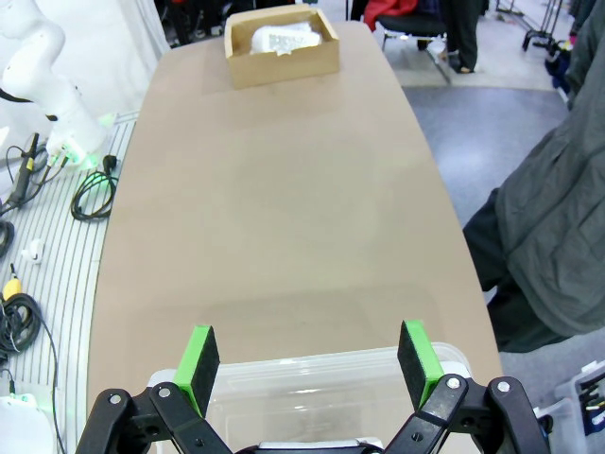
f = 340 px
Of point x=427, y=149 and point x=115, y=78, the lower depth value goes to point x=427, y=149.
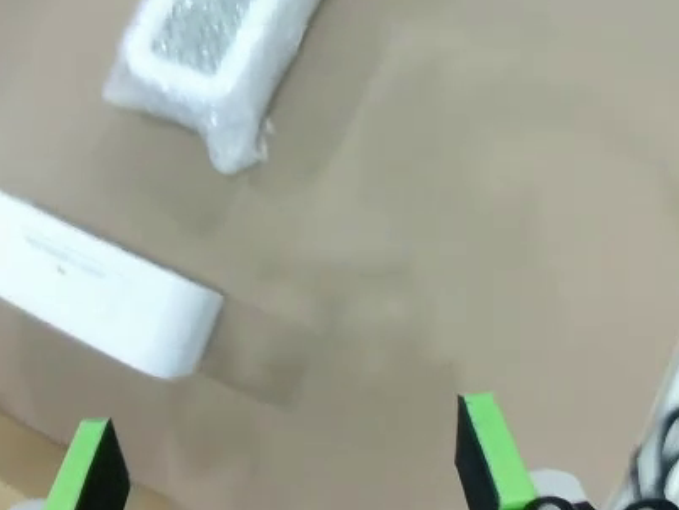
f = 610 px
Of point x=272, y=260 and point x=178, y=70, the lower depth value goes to point x=178, y=70.
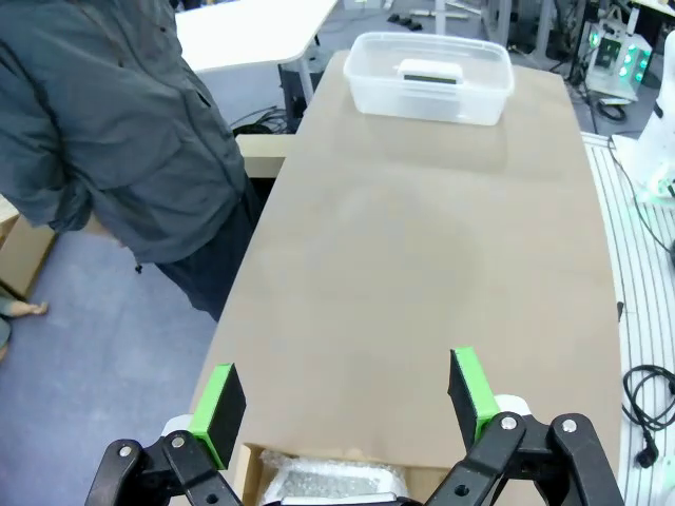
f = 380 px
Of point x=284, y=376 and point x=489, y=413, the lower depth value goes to point x=489, y=413.
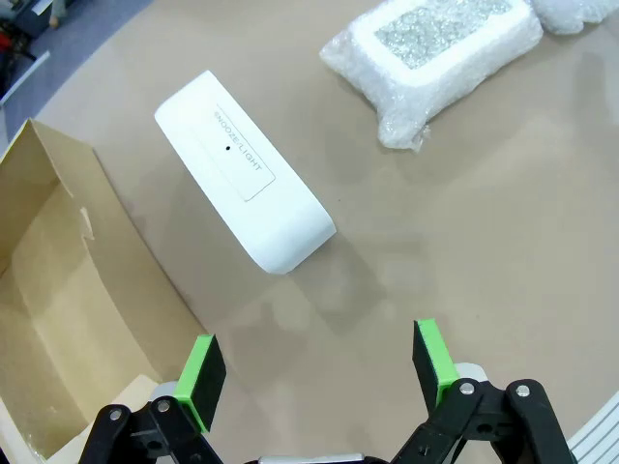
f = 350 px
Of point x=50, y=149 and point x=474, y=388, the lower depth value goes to point x=474, y=388.
